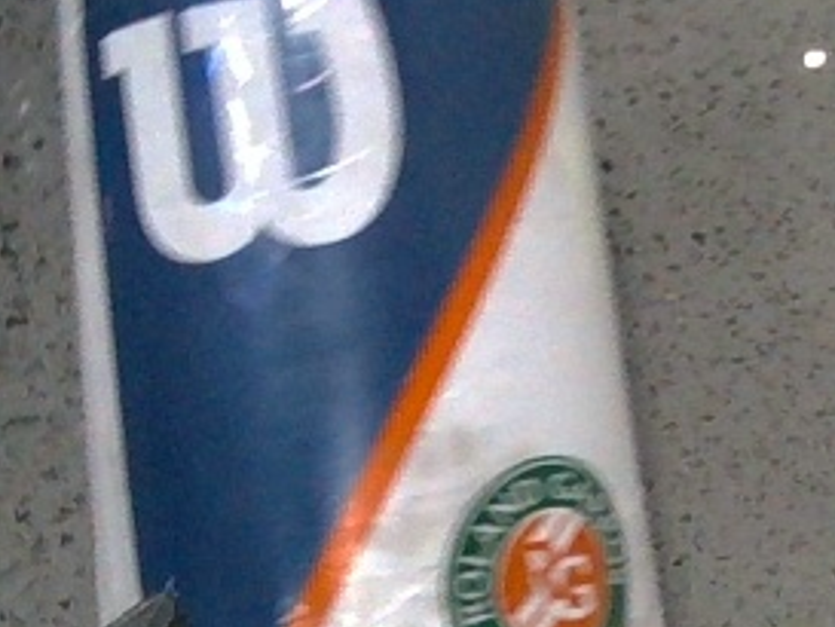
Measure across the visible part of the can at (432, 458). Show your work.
Real size ≈ 6.8 cm
Endpoints: (93, 506), (632, 431)
Size in the image = √((632 − 93)² + (506 − 431)²) = 544 px
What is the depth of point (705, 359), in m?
0.26
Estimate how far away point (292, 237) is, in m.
0.14
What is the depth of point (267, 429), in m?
0.14
